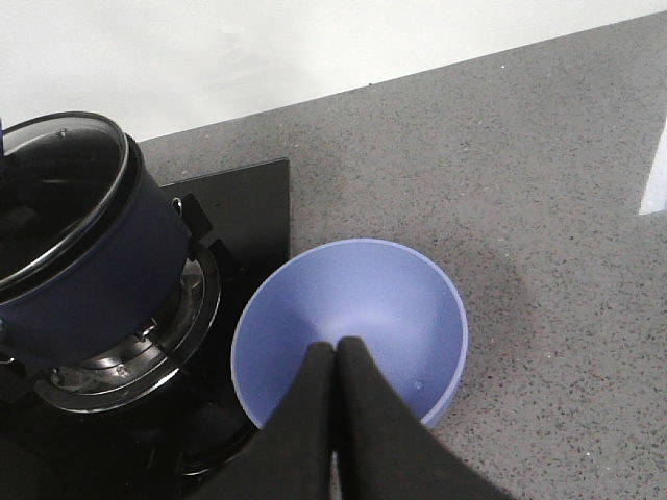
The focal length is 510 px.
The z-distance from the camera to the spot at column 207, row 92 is 601 mm.
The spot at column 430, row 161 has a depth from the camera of 502 mm.
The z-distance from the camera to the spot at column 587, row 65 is 540 mm.
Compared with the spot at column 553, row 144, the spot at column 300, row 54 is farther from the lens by 102 mm.
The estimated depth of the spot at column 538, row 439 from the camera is 321 mm.
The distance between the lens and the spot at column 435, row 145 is 516 mm.
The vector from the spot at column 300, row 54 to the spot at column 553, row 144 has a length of 291 mm.
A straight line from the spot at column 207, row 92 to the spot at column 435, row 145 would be 276 mm long.
